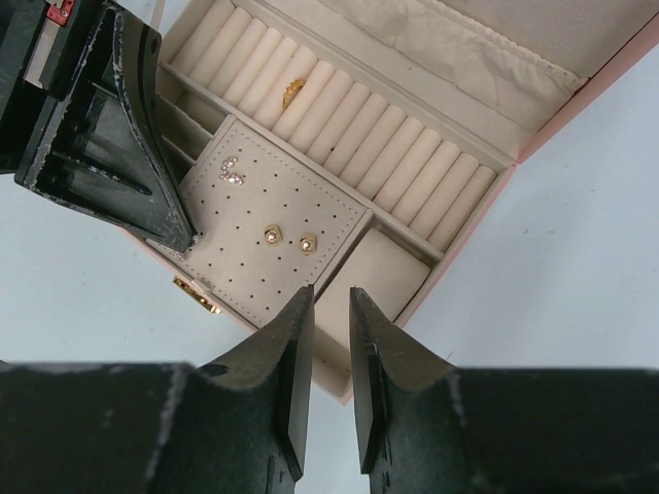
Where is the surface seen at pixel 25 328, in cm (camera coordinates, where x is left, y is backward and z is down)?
(26.8, -34.5, 6.9)

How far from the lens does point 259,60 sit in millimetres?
262

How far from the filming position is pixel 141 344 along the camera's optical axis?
1.087 feet

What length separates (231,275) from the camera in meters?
0.24

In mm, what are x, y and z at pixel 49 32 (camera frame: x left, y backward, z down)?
(125, -175, -95)

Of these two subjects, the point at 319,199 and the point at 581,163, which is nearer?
the point at 319,199

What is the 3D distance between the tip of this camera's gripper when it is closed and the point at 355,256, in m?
0.09

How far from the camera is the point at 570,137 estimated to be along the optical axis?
300mm

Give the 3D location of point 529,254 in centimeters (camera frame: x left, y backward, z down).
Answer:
(-14.6, -29.8, 0.4)

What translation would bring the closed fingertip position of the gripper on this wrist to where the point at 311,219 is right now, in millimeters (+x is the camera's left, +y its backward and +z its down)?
(13, -95, -35)

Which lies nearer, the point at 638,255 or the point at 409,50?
the point at 409,50

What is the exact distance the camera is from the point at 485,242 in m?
0.30

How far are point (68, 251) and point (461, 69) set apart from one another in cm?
34.0

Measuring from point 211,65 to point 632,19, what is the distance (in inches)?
8.94

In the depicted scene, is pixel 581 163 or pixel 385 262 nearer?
pixel 385 262

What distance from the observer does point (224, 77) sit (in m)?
0.27

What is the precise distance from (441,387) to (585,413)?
0.01 meters

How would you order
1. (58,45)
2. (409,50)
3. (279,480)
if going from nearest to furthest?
(279,480) → (58,45) → (409,50)

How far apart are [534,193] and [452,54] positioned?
14.1 cm

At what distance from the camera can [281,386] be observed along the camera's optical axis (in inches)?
2.71

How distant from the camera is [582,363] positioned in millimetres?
289

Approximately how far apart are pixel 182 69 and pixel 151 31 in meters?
0.05

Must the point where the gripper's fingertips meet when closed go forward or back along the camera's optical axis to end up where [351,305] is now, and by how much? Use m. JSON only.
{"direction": "back", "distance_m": 0.020}

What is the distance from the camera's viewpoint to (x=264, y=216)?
9.74 inches

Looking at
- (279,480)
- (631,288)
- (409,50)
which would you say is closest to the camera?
(279,480)

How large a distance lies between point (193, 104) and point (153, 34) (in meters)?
0.06

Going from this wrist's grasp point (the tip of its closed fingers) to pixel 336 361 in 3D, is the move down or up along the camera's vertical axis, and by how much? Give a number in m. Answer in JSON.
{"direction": "down", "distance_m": 0.052}
